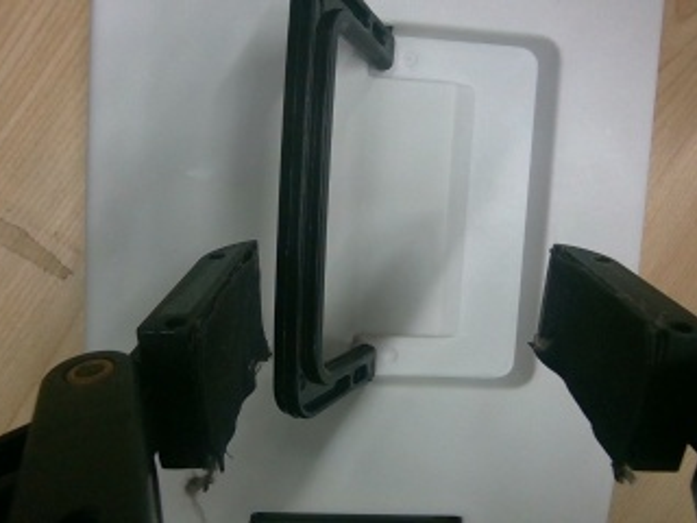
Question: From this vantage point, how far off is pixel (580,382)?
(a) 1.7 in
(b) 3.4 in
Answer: (b) 3.4 in

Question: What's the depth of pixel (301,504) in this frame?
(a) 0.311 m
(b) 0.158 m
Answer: (b) 0.158 m

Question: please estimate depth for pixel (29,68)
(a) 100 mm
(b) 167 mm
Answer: (b) 167 mm

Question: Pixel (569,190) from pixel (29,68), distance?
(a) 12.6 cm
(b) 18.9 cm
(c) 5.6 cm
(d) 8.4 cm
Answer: (b) 18.9 cm

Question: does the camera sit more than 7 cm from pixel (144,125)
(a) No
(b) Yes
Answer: (b) Yes

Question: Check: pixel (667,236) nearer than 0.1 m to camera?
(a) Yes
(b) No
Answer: (b) No

